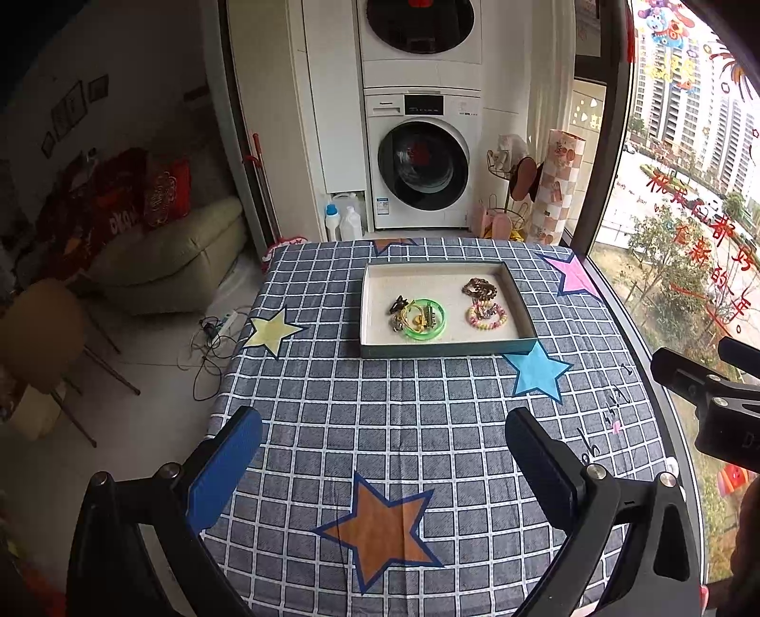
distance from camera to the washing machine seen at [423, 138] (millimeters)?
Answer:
Estimated at 1212 mm.
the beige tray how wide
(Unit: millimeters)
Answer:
I'd put it at 301 mm.
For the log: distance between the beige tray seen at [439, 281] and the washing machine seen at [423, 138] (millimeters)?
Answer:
Around 1043 mm, point to point.
